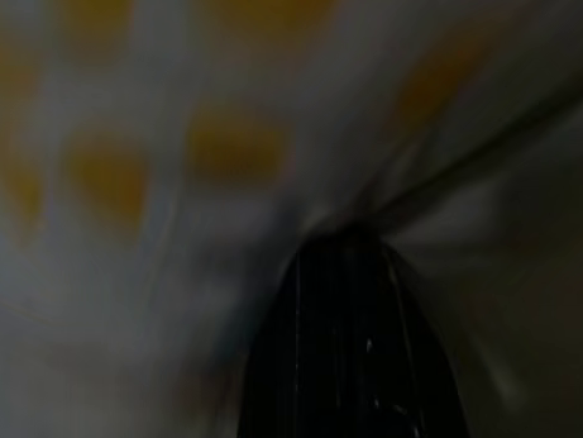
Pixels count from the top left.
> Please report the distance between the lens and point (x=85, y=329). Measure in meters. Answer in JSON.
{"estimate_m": 0.091}
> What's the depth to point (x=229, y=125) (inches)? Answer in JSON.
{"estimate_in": 2.9}
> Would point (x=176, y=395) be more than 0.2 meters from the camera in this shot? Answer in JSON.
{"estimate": false}
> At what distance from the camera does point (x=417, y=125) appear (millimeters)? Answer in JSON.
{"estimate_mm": 77}
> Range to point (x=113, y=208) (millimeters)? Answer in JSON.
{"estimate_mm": 78}
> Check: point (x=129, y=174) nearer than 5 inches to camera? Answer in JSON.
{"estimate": true}
